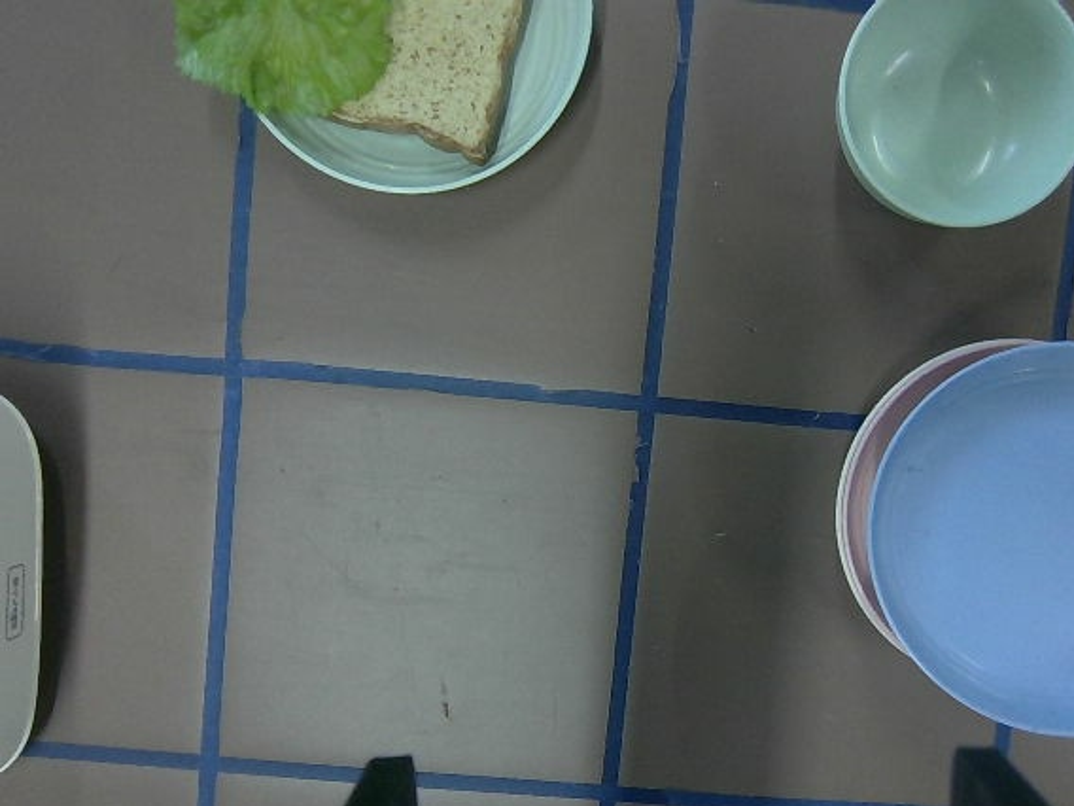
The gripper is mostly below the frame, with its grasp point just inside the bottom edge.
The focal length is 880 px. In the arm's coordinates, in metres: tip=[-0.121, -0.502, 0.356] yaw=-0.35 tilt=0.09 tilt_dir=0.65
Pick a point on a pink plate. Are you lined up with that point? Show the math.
Pink plate: pixel (883, 420)
Spot straight below the gripper: (607, 530)
Offset right in the picture ≈ 0.156 m
Offset up in the picture ≈ 0.062 m
Picture right, in the arm's axes = (cos(yaw), sin(yaw)) = (cos(-0.35), sin(-0.35)) = (0.939, -0.343)
Picture up, in the arm's axes = (-sin(yaw), cos(yaw)) = (0.343, 0.939)
Move = offset right × picture right + offset up × picture up = 0.156 × (0.939, -0.343) + 0.062 × (0.343, 0.939) = (0.168, 0.005) m
New position = tip + move = (-0.121, -0.502) + (0.168, 0.005) = (0.047, -0.497) m
Distance to move = √(0.168² + 0.005²) = 0.168 m
Lined up (within 0.02 m)? 0.168 ≥ 0.02, so no
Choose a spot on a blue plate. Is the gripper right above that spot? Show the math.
Blue plate: pixel (1040, 502)
Spot straight below the gripper: (607, 530)
Offset right in the picture ≈ 0.237 m
Offset up in the picture ≈ 0.016 m
Picture right, in the arm's axes = (cos(yaw), sin(yaw)) = (cos(-0.35), sin(-0.35)) = (0.939, -0.343)
Picture up, in the arm's axes = (-sin(yaw), cos(yaw)) = (0.343, 0.939)
Move = offset right × picture right + offset up × picture up = 0.237 × (0.939, -0.343) + 0.016 × (0.343, 0.939) = (0.228, -0.066) m
New position = tip + move = (-0.121, -0.502) + (0.228, -0.066) = (0.107, -0.568) m
Distance to move = √(0.228² + (-0.066)²) = 0.237 m
Lined up (within 0.02 m)? 0.237 ≥ 0.02, so no
